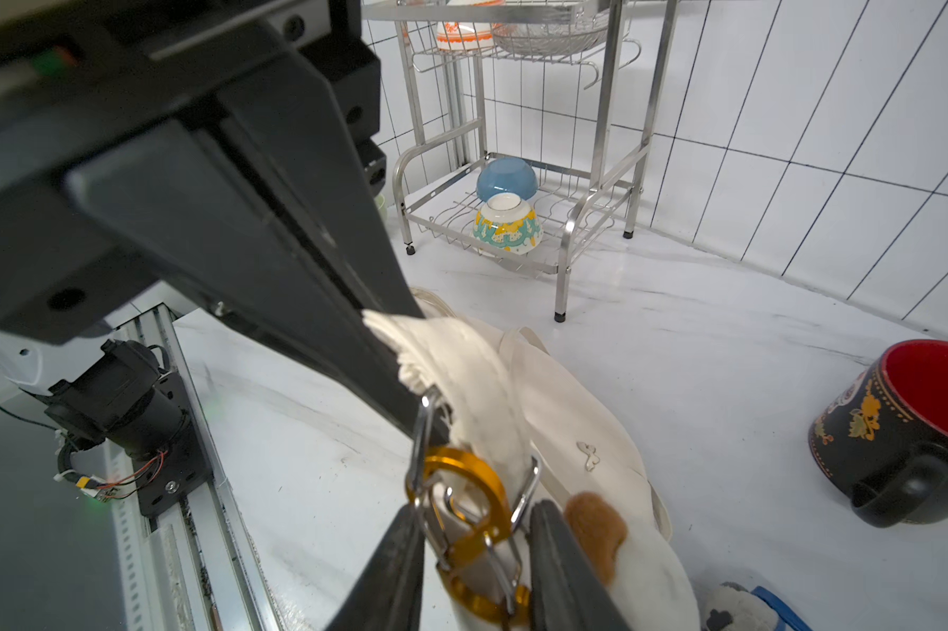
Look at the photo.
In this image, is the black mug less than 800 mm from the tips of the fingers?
Yes.
